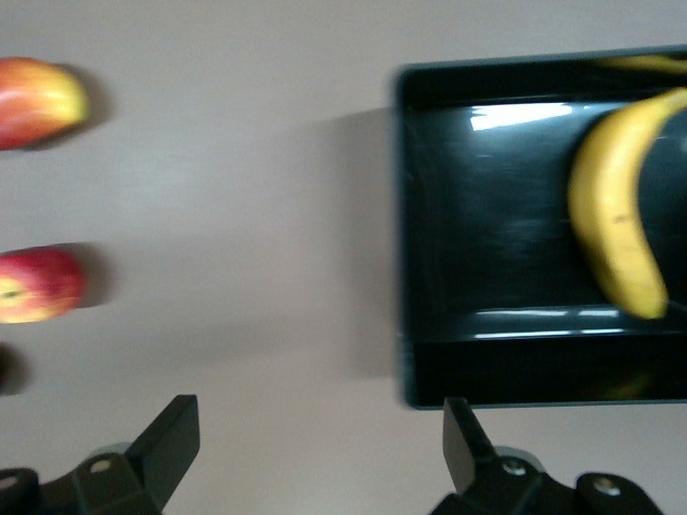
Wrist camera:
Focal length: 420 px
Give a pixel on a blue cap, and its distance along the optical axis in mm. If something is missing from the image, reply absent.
absent
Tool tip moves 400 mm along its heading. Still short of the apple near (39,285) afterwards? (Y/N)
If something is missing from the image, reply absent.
N
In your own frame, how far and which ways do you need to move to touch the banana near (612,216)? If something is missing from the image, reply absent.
right: 224 mm / up: 84 mm / forward: 176 mm
